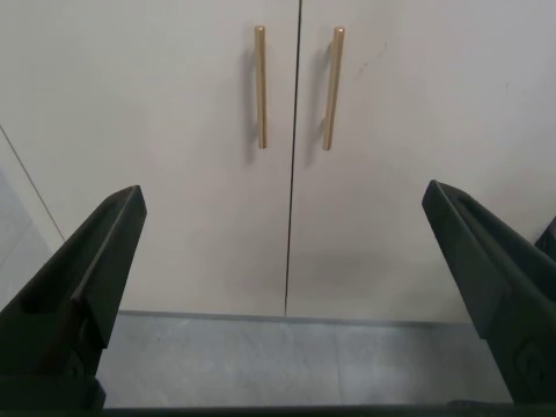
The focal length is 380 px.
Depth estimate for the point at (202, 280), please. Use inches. About 31 in.
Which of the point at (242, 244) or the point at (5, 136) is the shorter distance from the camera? The point at (5, 136).
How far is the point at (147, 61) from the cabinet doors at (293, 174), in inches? About 10 in.
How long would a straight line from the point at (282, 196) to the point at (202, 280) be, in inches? About 12 in.
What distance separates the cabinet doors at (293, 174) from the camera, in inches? About 23 in.
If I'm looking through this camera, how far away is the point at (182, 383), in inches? About 29 in.
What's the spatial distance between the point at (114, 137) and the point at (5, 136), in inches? About 7 in.
